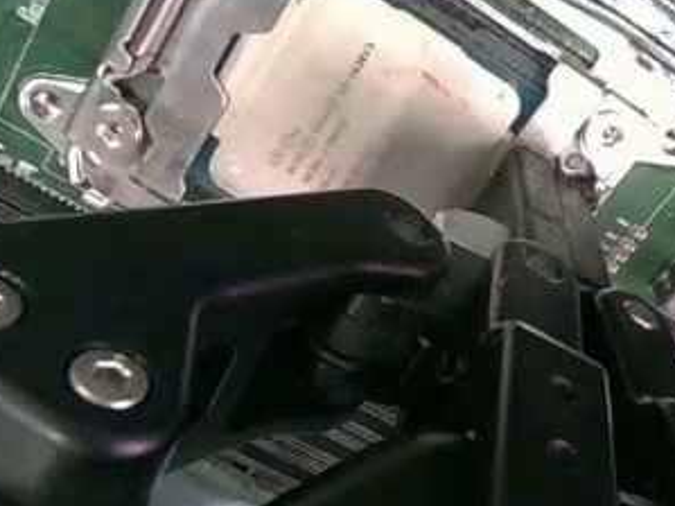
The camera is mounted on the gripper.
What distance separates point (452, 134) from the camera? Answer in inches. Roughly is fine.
That's 6 inches.

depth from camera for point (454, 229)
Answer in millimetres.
I'd estimate 136 millimetres.

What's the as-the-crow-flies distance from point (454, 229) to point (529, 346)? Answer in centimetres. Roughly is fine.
About 4 centimetres apart.

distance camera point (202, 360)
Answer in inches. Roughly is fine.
The camera is 4 inches from point (202, 360).

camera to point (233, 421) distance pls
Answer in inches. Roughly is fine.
4 inches, roughly.

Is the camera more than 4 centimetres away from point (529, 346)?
Yes.

